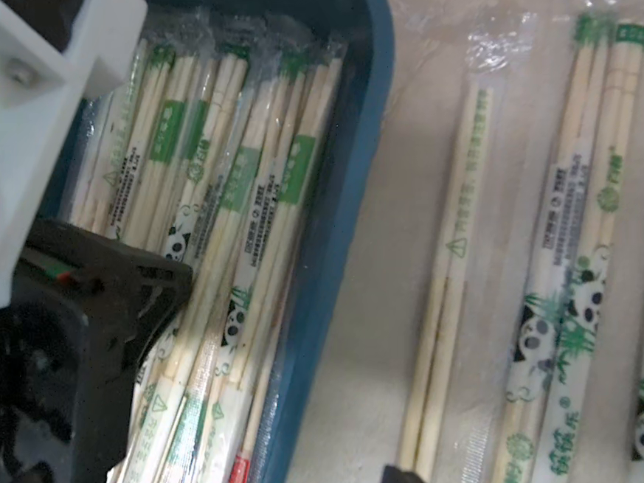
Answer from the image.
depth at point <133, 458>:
0.199 meters
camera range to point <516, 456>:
0.185 meters
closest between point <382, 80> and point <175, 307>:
point <382, 80>
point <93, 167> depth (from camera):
0.225 meters
